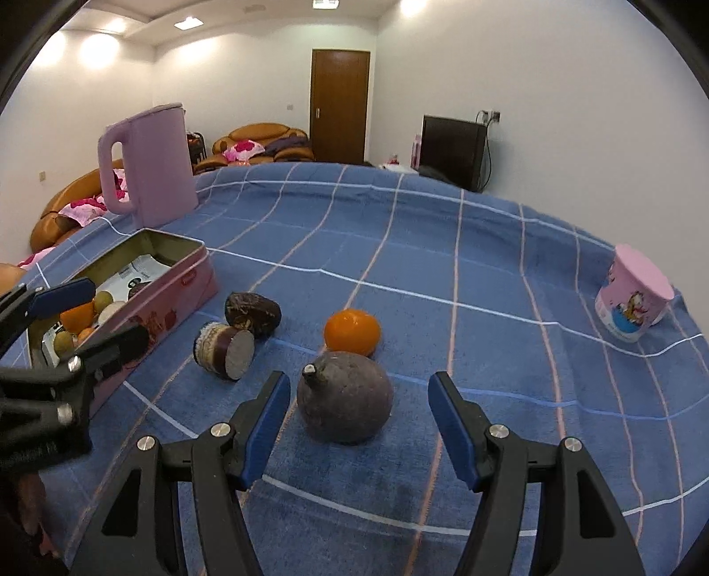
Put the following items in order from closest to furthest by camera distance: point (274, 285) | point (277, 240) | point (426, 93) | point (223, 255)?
point (274, 285), point (223, 255), point (277, 240), point (426, 93)

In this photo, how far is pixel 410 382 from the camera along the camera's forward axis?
170mm

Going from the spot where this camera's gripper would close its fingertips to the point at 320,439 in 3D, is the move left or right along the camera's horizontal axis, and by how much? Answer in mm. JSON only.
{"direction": "left", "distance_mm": 22}

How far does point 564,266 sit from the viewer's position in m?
0.28

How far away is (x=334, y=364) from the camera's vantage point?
12.3 centimetres

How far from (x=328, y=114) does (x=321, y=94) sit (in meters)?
0.36

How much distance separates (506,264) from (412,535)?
11.93 inches

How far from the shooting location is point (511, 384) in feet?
0.54

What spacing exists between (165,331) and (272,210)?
0.25 meters

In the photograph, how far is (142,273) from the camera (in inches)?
9.89

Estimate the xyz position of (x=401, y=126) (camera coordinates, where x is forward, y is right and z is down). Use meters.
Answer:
(2.534, 0.487, -1.978)

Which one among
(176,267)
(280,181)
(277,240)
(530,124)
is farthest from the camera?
(530,124)

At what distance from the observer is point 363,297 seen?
236 millimetres

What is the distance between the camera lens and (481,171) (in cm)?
136.0

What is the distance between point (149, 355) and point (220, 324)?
0.269 ft

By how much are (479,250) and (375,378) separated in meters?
0.25

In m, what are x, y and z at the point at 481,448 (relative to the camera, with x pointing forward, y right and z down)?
(0.062, 0.034, 0.040)

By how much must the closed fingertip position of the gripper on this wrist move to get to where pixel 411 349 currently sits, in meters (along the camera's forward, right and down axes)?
(0.063, 0.038, -0.004)

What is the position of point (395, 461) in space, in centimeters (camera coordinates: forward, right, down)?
(12.8, 2.0, 8.4)

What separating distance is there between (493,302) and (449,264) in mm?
71

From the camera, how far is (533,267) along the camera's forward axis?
0.29 meters

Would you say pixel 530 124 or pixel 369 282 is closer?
pixel 369 282

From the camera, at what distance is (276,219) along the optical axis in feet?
1.19

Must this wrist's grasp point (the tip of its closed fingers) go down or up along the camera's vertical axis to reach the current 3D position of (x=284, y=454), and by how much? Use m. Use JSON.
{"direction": "down", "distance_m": 0.044}

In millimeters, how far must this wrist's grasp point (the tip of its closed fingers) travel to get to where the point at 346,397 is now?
15

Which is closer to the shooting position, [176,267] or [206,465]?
[206,465]

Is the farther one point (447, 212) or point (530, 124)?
point (530, 124)
